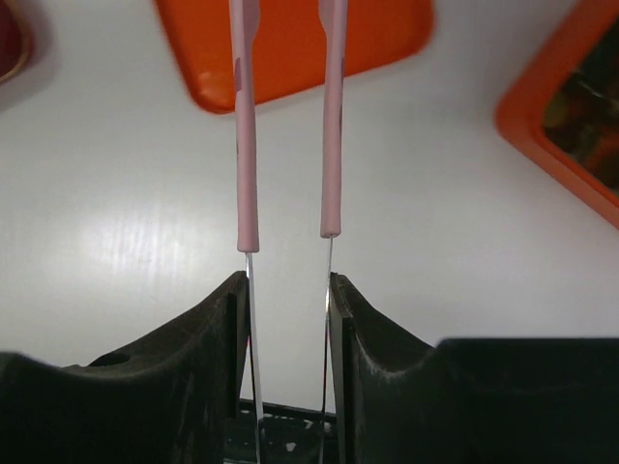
Operator: I'd like the distance from the camera to point column 216, row 342.
Options: 51 mm | 91 mm
Robot: 91 mm
Operator: I'd like the distance from the camera to point column 90, row 339.
Options: 714 mm | 372 mm | 194 mm | 1369 mm
Robot: 372 mm
Operator: I'd like the distance from the camera to point column 214, row 275.
Options: 670 mm | 1259 mm | 357 mm | 2365 mm
Robot: 357 mm
Operator: I'd like the distance from the camera to point column 33, row 105.
Options: 185 mm | 108 mm | 315 mm | 63 mm
Robot: 315 mm
